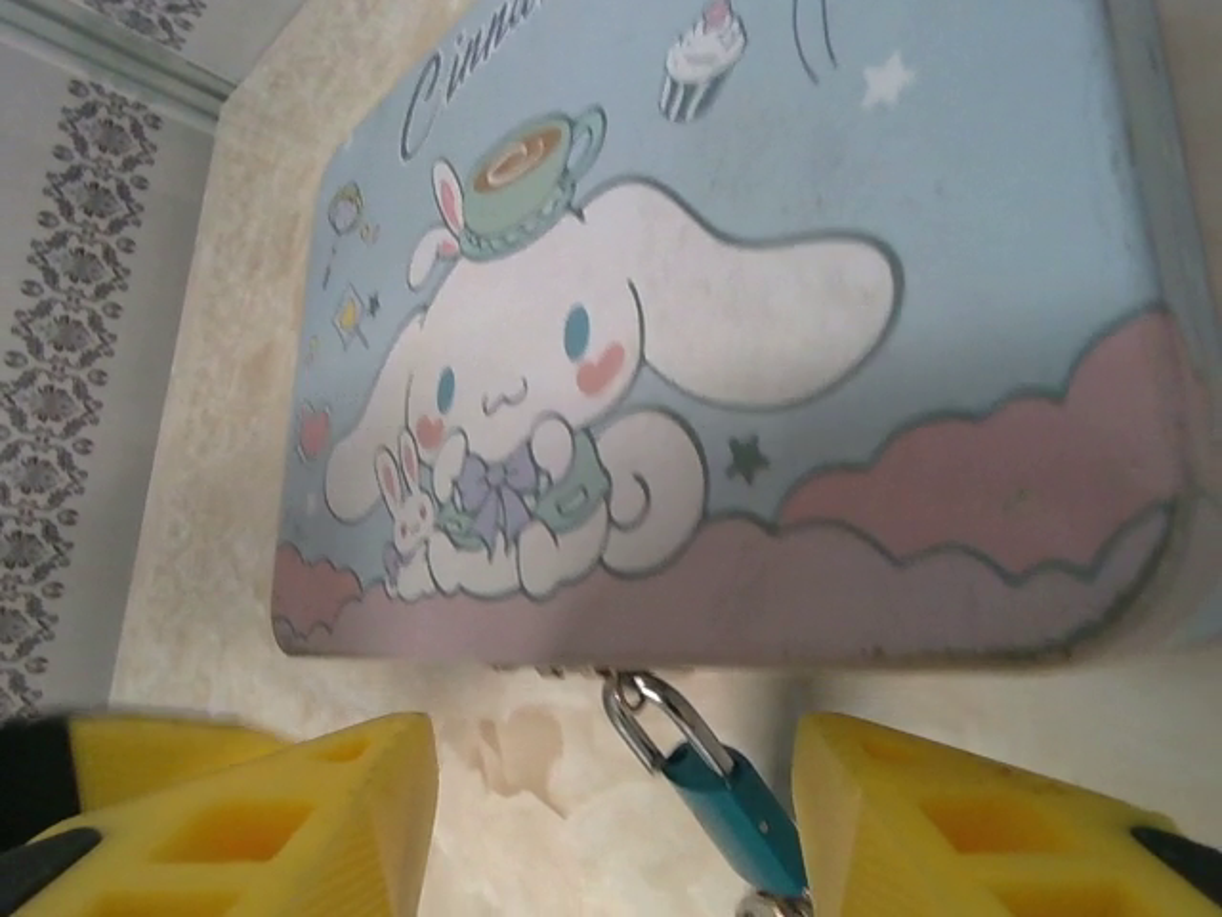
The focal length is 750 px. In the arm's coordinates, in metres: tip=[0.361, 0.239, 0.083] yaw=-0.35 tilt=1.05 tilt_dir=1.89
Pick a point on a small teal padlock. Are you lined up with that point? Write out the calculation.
Small teal padlock: pixel (741, 810)
Where the gripper would land if it went straight down: (616, 750)
Gap right in the image ≈ -0.016 m, after correcting for the viewing angle (in raw pixels, the point is right of the landing spot)
Gap up in the image ≈ -0.013 m
Image right, in the arm's axes = (cos(yaw), sin(yaw)) = (cos(-0.35), sin(-0.35)) = (0.939, -0.343)
Image up, in the arm's axes = (-sin(yaw), cos(yaw)) = (0.343, 0.939)
Move = gap right · image right + gap up · image up = -0.016 · (0.939, -0.343) + (-0.013) · (0.343, 0.939) = (-0.019, -0.007) m
Target = tip + move = (0.361, 0.239) + (-0.019, -0.007) = (0.342, 0.232) m
Distance to move = √((-0.019)² + (-0.007)²) = 0.02025 m
Lined up (within 0.02 m)? 0.02025 ≥ 0.02, so no
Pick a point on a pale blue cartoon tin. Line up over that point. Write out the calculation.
Pale blue cartoon tin: pixel (802, 287)
Where the gripper would land if it went straight down: (616, 750)
Gap right in the image ≈ 0.033 m
Gap up in the image ≈ 0.048 m
Image right, in the arm's axes = (cos(yaw), sin(yaw)) = (cos(-0.35), sin(-0.35)) = (0.939, -0.343)
Image up, in the arm's axes = (-sin(yaw), cos(yaw)) = (0.343, 0.939)
Move = gap right · image right + gap up · image up = 0.033 · (0.939, -0.343) + 0.048 · (0.343, 0.939) = (0.047, 0.034) m
Target = tip + move = (0.361, 0.239) + (0.047, 0.034) = (0.408, 0.273) m
Distance to move = √(0.047² + 0.034²) = 0.058 m
Lined up before moving (within 0.02 m)? 0.058 ≥ 0.02, so no
